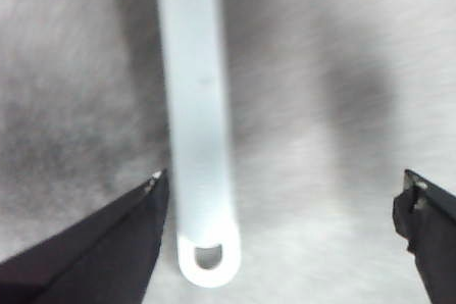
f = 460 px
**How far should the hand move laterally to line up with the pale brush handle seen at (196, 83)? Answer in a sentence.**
In the left-right direction, the pale brush handle seen at (196, 83) is displaced from the claw by 3.1cm left.

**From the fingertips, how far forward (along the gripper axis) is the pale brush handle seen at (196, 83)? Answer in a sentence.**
The approach-axis offset between the TCP and the pale brush handle seen at (196, 83) is 4.2cm.

